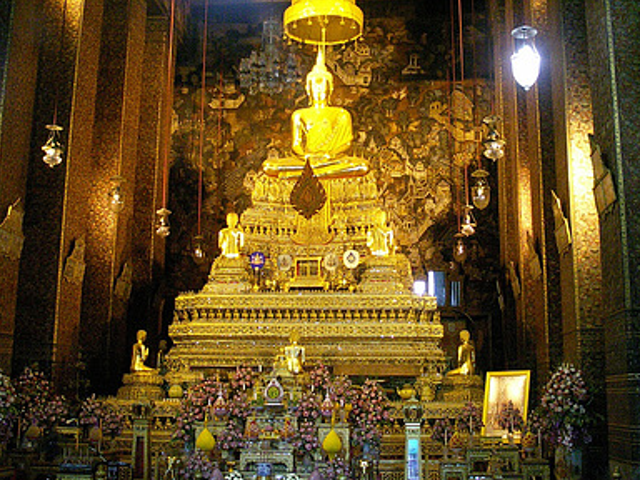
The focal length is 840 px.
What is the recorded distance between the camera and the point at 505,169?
15.5m

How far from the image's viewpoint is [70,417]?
11.7m

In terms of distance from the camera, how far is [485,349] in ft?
53.5

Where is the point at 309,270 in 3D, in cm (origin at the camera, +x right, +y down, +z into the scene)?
(-18, 52, 1441)

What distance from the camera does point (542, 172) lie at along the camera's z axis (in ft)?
35.7

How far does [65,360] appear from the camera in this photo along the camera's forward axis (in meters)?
12.1

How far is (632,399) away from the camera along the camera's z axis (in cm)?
661

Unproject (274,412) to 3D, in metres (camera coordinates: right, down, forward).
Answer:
(-0.45, 1.73, 8.51)

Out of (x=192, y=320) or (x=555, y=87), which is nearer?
(x=555, y=87)

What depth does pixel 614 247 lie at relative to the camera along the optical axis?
23.7 feet

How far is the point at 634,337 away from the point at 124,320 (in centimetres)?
1025

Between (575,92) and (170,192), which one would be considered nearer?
(575,92)

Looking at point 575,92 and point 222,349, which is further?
point 222,349

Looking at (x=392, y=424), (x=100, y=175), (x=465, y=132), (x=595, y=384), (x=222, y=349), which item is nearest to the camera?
(x=595, y=384)

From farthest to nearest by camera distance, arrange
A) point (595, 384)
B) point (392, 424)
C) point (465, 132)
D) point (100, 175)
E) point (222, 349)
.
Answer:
point (465, 132)
point (100, 175)
point (222, 349)
point (392, 424)
point (595, 384)

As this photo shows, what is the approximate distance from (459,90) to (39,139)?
8.99 m

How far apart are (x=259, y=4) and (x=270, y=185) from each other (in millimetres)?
5461

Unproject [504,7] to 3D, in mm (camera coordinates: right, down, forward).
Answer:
(3439, -4347, 15403)

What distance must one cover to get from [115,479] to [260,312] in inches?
188

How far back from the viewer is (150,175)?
16.7 metres

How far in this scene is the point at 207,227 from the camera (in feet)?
58.3

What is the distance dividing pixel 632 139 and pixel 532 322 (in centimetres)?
567

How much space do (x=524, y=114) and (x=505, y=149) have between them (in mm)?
2001
